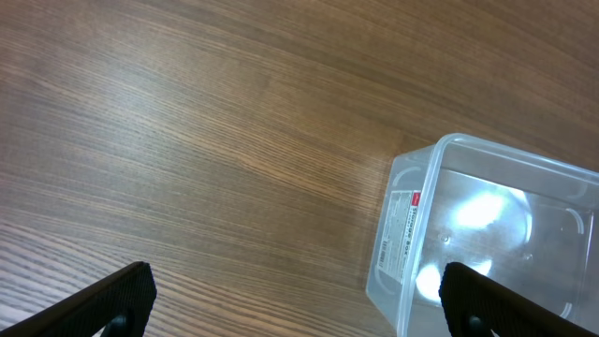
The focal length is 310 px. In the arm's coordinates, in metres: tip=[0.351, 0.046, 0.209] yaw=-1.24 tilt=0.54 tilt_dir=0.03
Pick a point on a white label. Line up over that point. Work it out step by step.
White label: pixel (404, 199)
Going straight down, the gripper lands at: (261, 213)
Error right in the picture ≈ 0.125 m
Error up in the picture ≈ 0.017 m
Picture right, in the arm's axes = (cos(yaw), sin(yaw)) = (cos(-1.24), sin(-1.24)) = (0.325, -0.946)
Picture up, in the arm's axes = (-sin(yaw), cos(yaw)) = (0.946, 0.325)
Move = error right · picture right + error up · picture up = 0.125 · (0.325, -0.946) + 0.017 · (0.946, 0.325) = (0.057, -0.113) m
New position = tip + move = (0.351, 0.046) + (0.057, -0.113) = (0.408, -0.067) m
Length of the move = √(0.057² + (-0.113)²) = 0.127 m
Lined up already (within 0.02 m)? 0.127 ≥ 0.02, so no
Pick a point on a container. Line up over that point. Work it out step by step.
Container: pixel (489, 206)
Going straight down, the gripper lands at: (261, 213)
Error right in the picture ≈ 0.273 m
Error up in the picture ≈ 0.006 m
Picture right, in the arm's axes = (cos(yaw), sin(yaw)) = (cos(-1.24), sin(-1.24)) = (0.325, -0.946)
Picture up, in the arm's axes = (-sin(yaw), cos(yaw)) = (0.946, 0.325)
Move = error right · picture right + error up · picture up = 0.273 · (0.325, -0.946) + 0.006 · (0.946, 0.325) = (0.094, -0.256) m
New position = tip + move = (0.351, 0.046) + (0.094, -0.256) = (0.445, -0.210) m
Length of the move = √(0.094² + (-0.256)²) = 0.273 m
Lined up already (within 0.02 m)? 0.273 ≥ 0.02, so no
